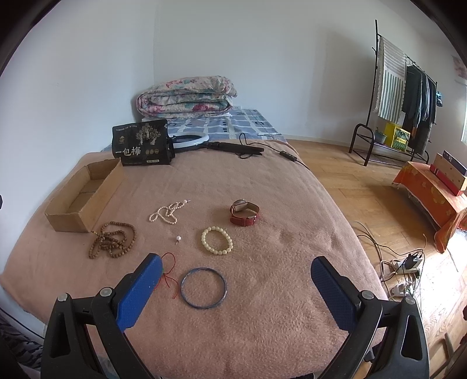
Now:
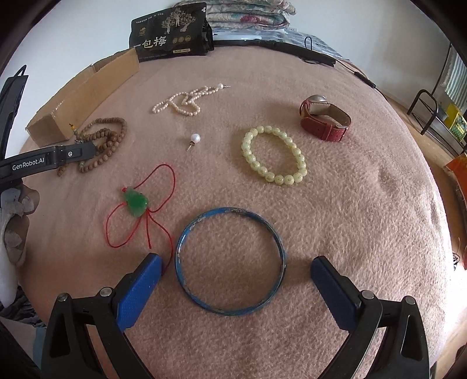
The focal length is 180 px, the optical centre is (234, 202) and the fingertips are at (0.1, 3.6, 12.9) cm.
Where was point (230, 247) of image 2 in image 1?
[202, 283]
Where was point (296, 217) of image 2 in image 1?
[229, 266]
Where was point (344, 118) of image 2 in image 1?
[256, 208]
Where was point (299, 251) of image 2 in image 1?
[232, 279]
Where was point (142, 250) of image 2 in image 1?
[165, 290]
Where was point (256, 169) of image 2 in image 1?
[209, 250]
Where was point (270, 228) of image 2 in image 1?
[218, 273]
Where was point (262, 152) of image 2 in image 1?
[211, 241]
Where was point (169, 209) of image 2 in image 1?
[173, 271]
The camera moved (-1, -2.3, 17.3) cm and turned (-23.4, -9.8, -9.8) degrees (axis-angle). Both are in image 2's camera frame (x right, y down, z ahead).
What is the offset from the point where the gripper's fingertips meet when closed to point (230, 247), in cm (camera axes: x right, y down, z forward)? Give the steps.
Same point in image 1: (202, 283)
Lens distortion: too large to triangulate
Depth by eye ≈ 11.2 cm
Right of the camera = (x − centre x) × depth ÷ focal length = (230 − 234) × 11.2 ÷ 180 = -0.2 cm
Down from the camera = (y − centre y) × depth ÷ focal length = (247 − 202) × 11.2 ÷ 180 = 2.8 cm
From the fingertips = (right, down, depth) − fingertips = (-0.2, 2.8, 11.2) − (0.1, 3.6, 12.9) = (-0.3, -0.8, -1.7) cm
If I closed now, would that point be between the fingertips? maybe
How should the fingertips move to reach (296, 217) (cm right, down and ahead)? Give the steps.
Same point in image 1: (229, 266)
Lens distortion: too large to triangulate
Depth by eye ≈ 12.1 cm
Right of the camera ≈ 4.4 cm
Down from the camera ≈ 1.0 cm
From the fingertips = (right, down, depth) − fingertips = (4.4, 1.0, 12.1) − (0.1, 3.6, 12.9) = (4.3, -2.6, -0.8) cm
If I closed now, would that point be between the fingertips? no
